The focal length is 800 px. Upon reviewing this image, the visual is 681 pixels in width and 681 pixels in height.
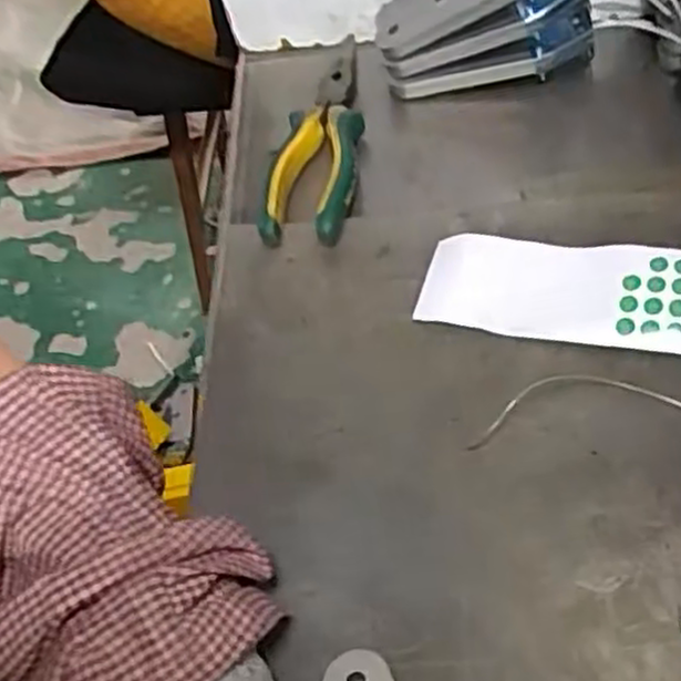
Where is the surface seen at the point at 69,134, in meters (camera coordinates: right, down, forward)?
(-0.564, -0.430, 1.909)

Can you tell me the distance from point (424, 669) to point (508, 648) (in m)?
0.038

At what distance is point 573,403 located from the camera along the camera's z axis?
1.281 ft

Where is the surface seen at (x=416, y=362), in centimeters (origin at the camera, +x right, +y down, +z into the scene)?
(4.4, 1.3, 43.3)

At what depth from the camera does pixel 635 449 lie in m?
0.372

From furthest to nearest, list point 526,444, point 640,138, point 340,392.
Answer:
point 640,138
point 340,392
point 526,444

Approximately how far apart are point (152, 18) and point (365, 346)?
0.802 meters

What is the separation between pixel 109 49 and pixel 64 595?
0.981 meters

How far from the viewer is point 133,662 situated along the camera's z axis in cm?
28.8

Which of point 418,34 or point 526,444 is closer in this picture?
point 526,444

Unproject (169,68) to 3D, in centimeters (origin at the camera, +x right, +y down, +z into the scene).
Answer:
(-20.9, -34.7, 113.9)

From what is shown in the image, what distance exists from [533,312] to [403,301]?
75mm

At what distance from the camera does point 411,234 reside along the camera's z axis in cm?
48.5

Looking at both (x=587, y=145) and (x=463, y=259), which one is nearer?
(x=463, y=259)

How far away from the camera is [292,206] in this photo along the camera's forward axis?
1.681ft

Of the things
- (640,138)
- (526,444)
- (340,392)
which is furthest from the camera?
(640,138)

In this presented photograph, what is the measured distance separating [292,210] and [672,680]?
344 millimetres

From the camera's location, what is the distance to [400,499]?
1.261ft

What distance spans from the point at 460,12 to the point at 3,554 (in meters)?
0.399

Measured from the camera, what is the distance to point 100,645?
29.1 centimetres

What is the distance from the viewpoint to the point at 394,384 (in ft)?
1.403

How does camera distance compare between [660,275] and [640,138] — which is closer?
[660,275]

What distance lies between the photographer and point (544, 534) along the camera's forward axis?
0.359 meters
